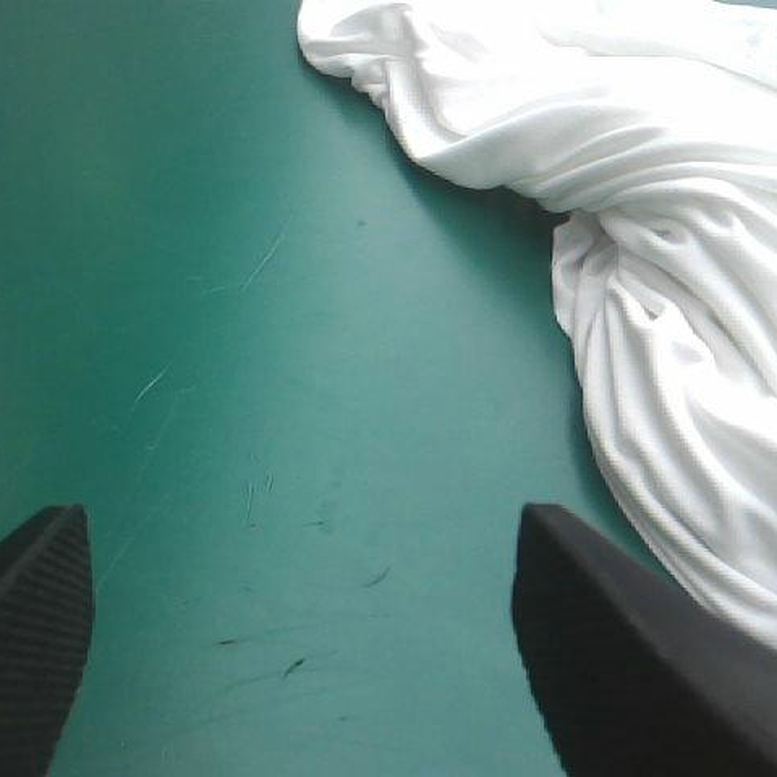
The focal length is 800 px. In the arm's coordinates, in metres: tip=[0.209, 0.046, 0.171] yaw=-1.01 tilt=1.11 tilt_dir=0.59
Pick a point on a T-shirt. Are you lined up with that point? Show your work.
T-shirt: pixel (679, 212)
Going straight down, the gripper lands at: (309, 755)
Error right in the picture: about 0.123 m
Error up in the picture: about 0.156 m
Picture right, in the arm's axes = (cos(yaw), sin(yaw)) = (cos(-1.01), sin(-1.01)) = (0.532, -0.847)
Picture up, in the arm's axes = (-sin(yaw), cos(yaw)) = (0.847, 0.532)
Move = error right * picture right + error up * picture up = 0.123 * (0.532, -0.847) + 0.156 * (0.847, 0.532) = (0.198, -0.021) m
Goal = tip + move = (0.209, 0.046) + (0.198, -0.021) = (0.407, 0.025) m
Length of the move = sqrt(0.198^2 + (-0.021)^2) = 0.199 m
Lined up (within 0.02 m)? 0.199 >= 0.02, so no
